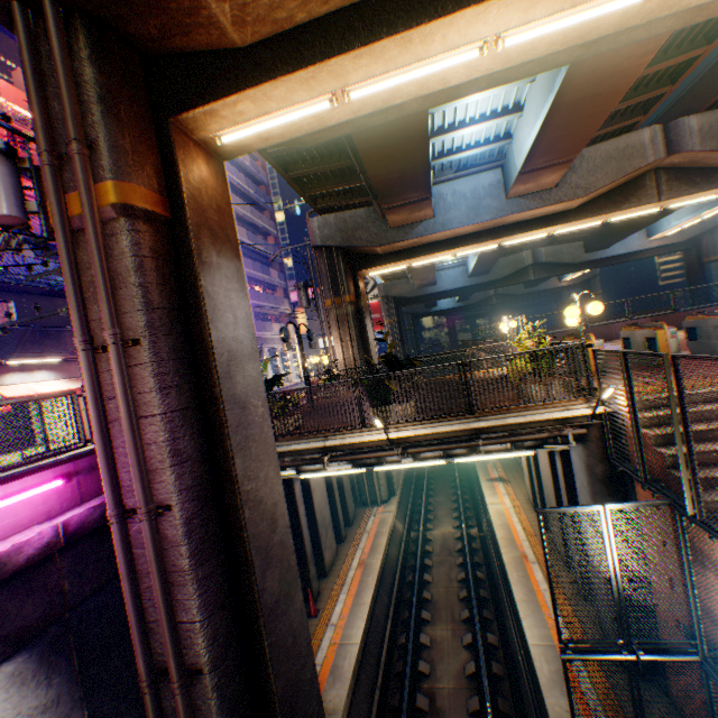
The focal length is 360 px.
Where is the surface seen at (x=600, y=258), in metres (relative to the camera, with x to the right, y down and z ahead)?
(23.82, -9.89, 35.38)

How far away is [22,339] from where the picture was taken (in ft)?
47.7

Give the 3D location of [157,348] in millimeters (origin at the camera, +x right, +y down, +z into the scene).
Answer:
(-3046, -161, 5430)

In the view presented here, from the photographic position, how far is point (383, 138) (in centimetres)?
1010

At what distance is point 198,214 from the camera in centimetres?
620

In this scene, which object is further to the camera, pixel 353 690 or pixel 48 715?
pixel 353 690

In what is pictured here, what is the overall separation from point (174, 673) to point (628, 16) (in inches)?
468

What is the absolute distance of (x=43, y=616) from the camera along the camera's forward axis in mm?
5320

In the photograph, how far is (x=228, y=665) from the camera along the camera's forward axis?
18.5ft

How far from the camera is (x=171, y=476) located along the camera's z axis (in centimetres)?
541

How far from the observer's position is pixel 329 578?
13.4 m

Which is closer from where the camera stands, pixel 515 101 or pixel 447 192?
pixel 515 101

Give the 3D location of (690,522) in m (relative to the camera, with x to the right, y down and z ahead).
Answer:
(4.84, 2.38, 5.24)

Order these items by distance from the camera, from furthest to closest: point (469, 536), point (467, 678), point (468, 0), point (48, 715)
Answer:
point (469, 536) > point (467, 678) > point (48, 715) > point (468, 0)

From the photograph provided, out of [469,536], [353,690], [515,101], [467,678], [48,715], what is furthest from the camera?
[469,536]

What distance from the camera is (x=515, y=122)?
518 inches

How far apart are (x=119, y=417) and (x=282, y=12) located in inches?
253

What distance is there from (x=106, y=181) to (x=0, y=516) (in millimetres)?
5186

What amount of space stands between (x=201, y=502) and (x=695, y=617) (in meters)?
7.81

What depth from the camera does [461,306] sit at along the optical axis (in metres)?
64.6

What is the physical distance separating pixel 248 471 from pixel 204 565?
1514 mm

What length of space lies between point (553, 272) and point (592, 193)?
78.7 feet

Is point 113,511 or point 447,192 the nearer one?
point 113,511
